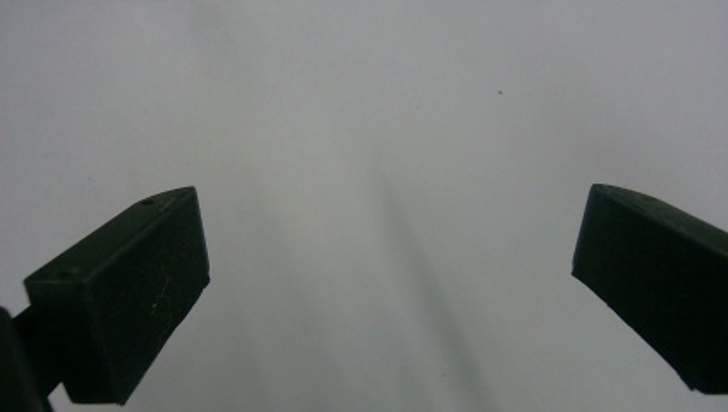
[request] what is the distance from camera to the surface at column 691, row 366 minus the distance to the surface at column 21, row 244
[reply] -12.6 centimetres
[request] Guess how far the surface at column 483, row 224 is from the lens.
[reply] 19.1 centimetres
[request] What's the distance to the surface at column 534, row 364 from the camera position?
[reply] 17.4 centimetres
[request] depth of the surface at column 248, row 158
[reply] 20.1 centimetres
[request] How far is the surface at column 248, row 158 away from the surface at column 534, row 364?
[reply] 17.6 centimetres
